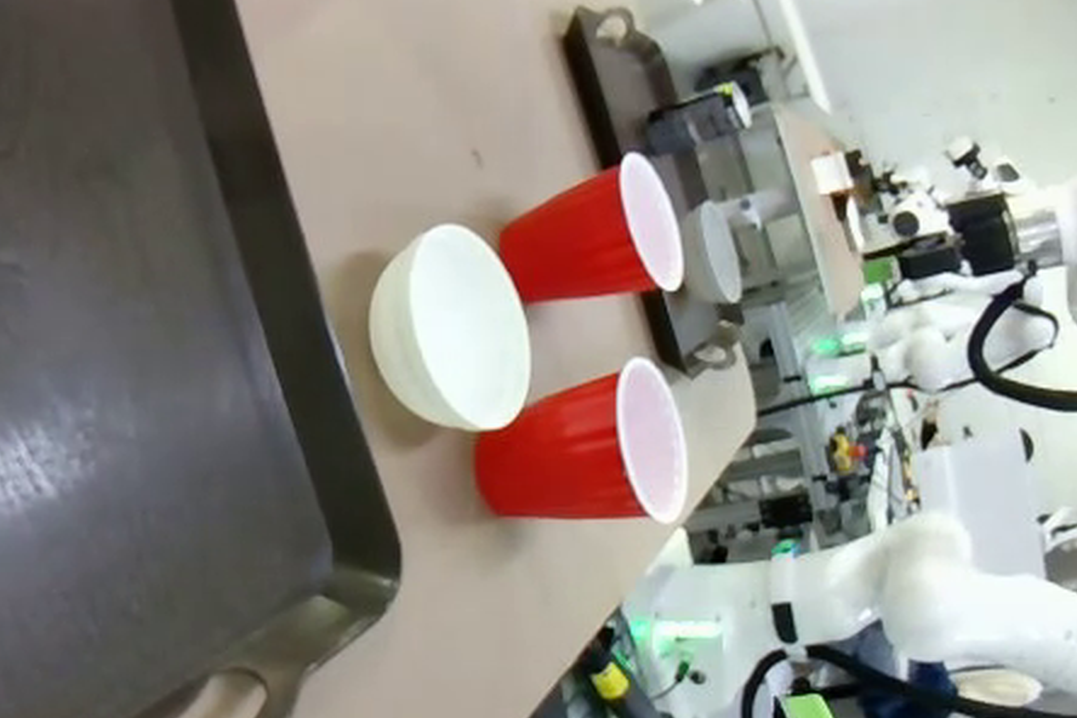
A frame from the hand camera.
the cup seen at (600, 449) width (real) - 0.077m
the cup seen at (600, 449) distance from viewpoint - 0.478m
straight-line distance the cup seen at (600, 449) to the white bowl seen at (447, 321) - 0.108m
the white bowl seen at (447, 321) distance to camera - 0.466m
